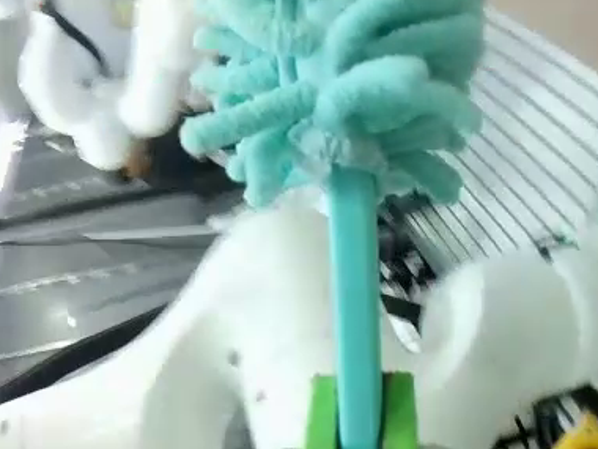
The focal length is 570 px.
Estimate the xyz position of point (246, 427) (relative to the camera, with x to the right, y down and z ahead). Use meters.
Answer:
(-0.036, 0.132, 0.353)

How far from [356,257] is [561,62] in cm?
54.7

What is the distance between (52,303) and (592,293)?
146.40 inches

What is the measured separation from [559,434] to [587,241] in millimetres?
300

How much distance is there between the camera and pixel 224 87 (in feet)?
0.410

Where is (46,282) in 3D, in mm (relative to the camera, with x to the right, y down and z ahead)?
(-1760, 372, 3665)

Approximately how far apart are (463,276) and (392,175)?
27.5 cm

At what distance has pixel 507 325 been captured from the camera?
13.41 inches

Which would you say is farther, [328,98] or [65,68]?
[65,68]

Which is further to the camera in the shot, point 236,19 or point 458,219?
point 458,219

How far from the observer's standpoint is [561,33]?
0.366 m

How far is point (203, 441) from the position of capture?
33.6 centimetres

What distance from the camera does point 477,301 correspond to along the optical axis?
1.144ft

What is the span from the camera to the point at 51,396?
33.7cm

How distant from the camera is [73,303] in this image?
3.562 metres

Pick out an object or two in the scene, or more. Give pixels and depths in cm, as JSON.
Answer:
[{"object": "fluffy turquoise microfibre duster", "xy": [345, 27], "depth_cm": 11.0}]

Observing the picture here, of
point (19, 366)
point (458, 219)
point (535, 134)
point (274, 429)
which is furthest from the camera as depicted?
point (19, 366)

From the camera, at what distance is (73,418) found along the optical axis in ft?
1.061
